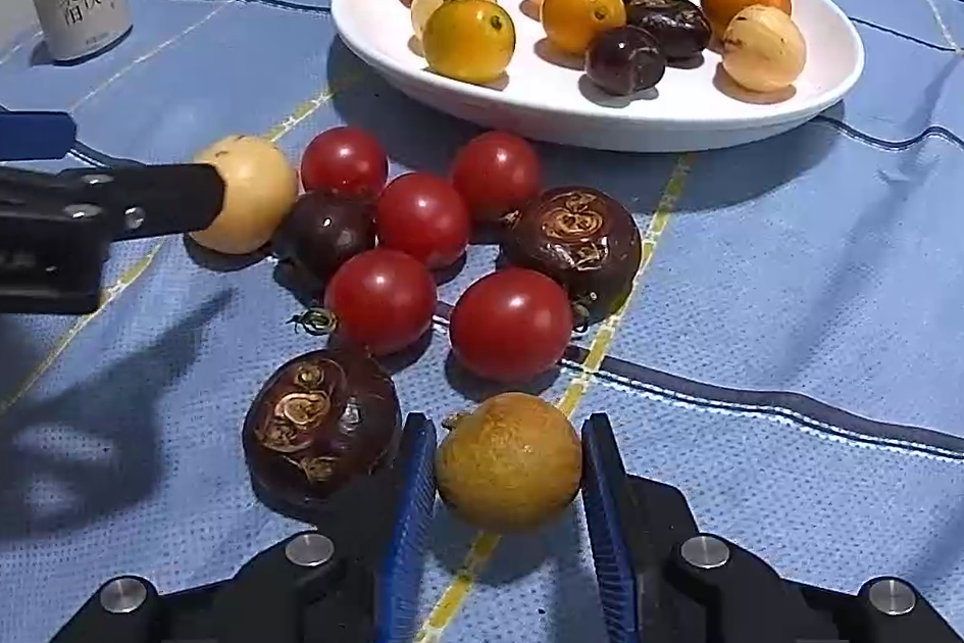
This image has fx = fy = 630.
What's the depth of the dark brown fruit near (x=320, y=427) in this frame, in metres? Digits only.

0.134

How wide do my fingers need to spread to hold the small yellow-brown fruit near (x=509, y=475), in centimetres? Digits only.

2.8

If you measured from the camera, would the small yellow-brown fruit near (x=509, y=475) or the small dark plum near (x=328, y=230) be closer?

small yellow-brown fruit

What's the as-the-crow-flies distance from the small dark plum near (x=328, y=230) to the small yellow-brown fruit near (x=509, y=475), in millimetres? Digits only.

102

